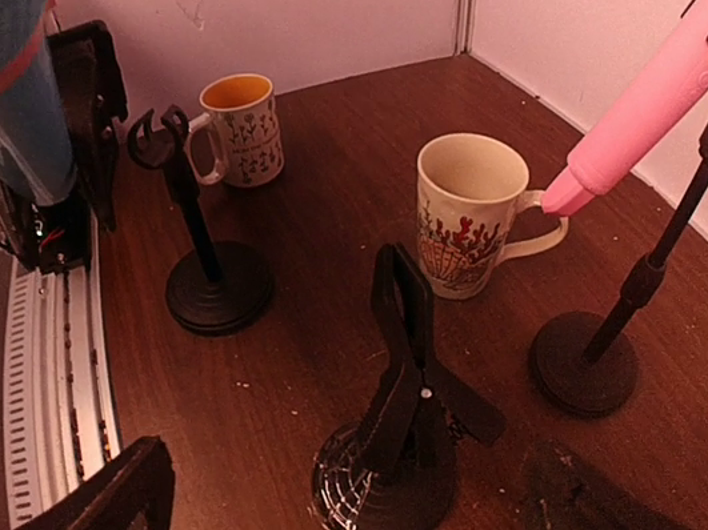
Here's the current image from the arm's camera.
If the yellow-lined mug at column 240, row 116 were shoved sideways into the microphone at column 682, row 72, which side of the yellow-lined mug at column 240, row 116 would take the hit, right or left, as the camera sees it? Answer: Right.
A person facing toward the camera: which side of the yellow-lined mug at column 240, row 116 is the microphone at column 682, row 72 on for them, right or left? Answer: Left.
With equal real widths, which would appear wider in the image: the microphone at column 682, row 72 or the yellow-lined mug at column 240, row 116? Answer: The microphone.
Moving straight at a fixed speed, which of the microphone at column 682, row 72 or the yellow-lined mug at column 240, row 116 would take the camera more seconds to touch? Answer: The yellow-lined mug.
